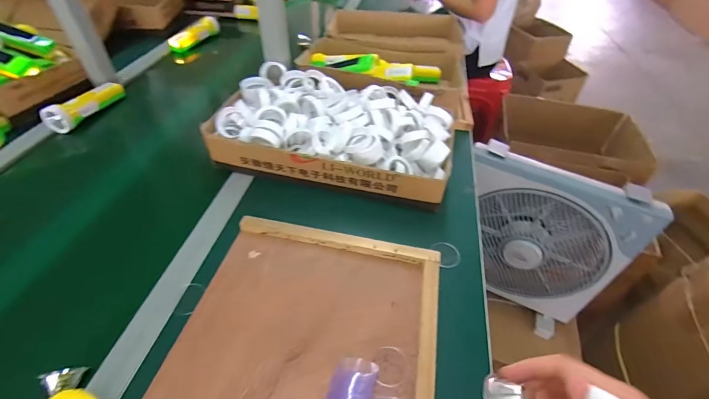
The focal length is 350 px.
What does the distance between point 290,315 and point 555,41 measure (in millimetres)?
2207

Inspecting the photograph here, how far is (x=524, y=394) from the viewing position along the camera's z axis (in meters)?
0.273

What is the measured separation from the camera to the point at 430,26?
102.6 centimetres

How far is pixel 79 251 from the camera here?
1.894ft

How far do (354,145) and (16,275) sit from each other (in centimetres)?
52.1

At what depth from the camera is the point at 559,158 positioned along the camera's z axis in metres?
1.187

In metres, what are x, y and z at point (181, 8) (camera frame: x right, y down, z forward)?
(-0.579, -0.641, 1.158)

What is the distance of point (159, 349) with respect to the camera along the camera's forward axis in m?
0.400

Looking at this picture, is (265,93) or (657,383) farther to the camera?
(657,383)

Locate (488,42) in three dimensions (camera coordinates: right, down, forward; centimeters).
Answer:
(51.4, -60.1, 132.6)

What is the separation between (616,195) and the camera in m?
0.643

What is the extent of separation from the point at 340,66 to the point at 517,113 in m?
1.127

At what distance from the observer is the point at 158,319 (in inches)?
16.84

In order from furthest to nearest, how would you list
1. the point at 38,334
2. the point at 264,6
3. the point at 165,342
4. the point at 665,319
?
1. the point at 665,319
2. the point at 264,6
3. the point at 38,334
4. the point at 165,342

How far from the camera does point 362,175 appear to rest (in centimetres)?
54.7

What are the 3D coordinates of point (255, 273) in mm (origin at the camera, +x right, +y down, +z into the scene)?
(-137, 103, 478)

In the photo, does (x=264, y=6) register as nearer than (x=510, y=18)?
Yes

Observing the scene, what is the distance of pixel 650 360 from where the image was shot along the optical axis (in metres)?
0.782

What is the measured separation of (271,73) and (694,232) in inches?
65.24

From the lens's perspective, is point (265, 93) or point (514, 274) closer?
point (265, 93)

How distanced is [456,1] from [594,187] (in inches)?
34.46

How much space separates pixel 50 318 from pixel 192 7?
1.067 metres

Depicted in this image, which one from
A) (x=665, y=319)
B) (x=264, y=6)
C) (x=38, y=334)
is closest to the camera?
(x=38, y=334)
